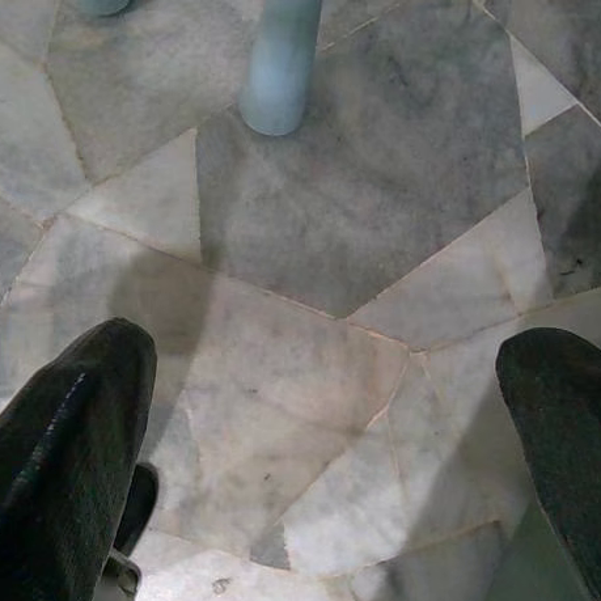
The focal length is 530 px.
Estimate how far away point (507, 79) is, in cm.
72.9
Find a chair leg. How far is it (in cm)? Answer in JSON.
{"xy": [280, 66], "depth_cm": 55.9}
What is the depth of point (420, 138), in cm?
70.2
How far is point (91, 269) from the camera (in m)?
0.63
